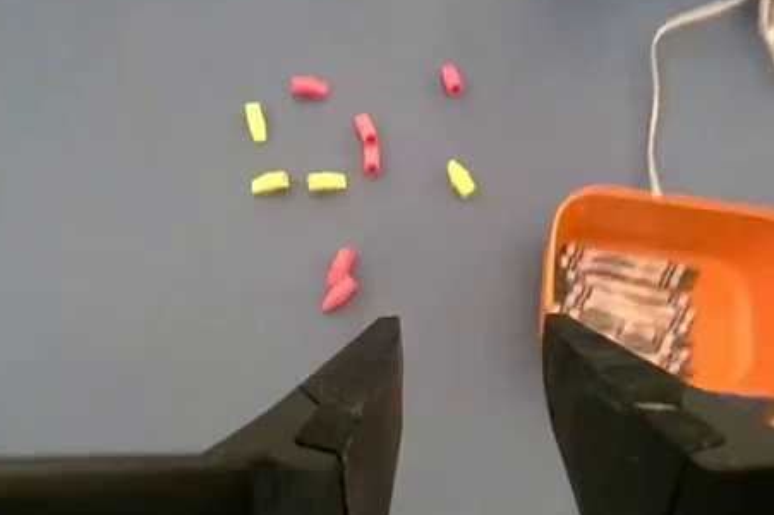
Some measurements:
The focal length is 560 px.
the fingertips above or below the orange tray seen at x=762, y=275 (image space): Below.
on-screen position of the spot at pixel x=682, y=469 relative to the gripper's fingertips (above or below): Below.
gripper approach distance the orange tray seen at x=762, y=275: 22.1 centimeters.
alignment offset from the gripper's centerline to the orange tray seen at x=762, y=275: Right 19.9 centimeters, down 7.4 centimeters.
